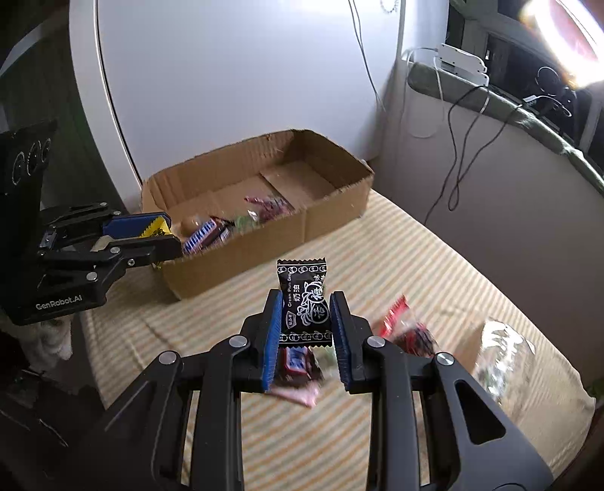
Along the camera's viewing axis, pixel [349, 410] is 6 inches out.
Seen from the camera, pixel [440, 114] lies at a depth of 17 inches.
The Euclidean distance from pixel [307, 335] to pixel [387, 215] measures 9 inches.
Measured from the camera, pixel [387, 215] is 12 inches away.
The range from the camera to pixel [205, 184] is 12 inches.
